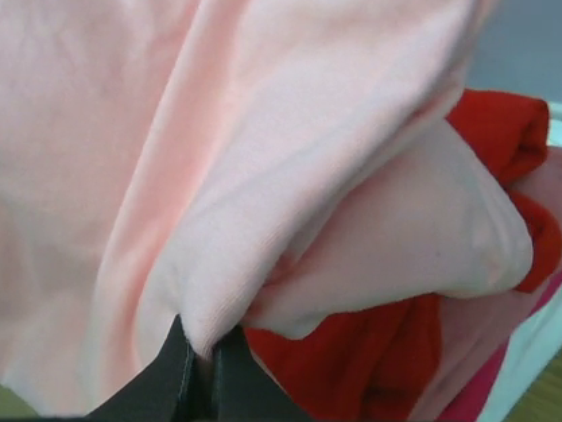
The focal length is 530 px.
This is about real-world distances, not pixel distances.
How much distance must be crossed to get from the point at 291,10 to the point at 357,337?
165mm

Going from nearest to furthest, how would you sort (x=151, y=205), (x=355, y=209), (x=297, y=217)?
(x=297, y=217) → (x=355, y=209) → (x=151, y=205)

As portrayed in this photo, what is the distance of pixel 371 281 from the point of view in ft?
0.46

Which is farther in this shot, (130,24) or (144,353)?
(130,24)

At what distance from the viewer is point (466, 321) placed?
0.907ft

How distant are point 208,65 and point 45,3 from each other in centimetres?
6.5

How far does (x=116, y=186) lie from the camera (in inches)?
6.85

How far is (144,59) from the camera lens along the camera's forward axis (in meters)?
0.17

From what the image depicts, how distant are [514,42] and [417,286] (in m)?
0.24

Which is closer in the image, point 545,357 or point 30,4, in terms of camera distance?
point 30,4

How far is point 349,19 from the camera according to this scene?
13.2cm

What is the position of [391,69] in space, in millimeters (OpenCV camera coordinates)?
(24, -31, 122)

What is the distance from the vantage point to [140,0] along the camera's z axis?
0.17 m

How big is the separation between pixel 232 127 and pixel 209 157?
0.040 ft

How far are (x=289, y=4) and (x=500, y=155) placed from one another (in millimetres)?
152

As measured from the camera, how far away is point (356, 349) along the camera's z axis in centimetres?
25.6

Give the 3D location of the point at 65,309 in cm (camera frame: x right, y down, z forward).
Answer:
(-7.9, 3.6, 18.4)

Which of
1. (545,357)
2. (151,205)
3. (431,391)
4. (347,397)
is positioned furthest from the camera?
(545,357)

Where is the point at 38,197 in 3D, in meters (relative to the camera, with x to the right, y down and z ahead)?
(-0.083, -0.005, 0.175)

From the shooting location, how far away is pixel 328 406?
258 mm

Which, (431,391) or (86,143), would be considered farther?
(431,391)

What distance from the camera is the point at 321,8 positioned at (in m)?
0.14

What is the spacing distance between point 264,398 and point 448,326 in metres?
0.21
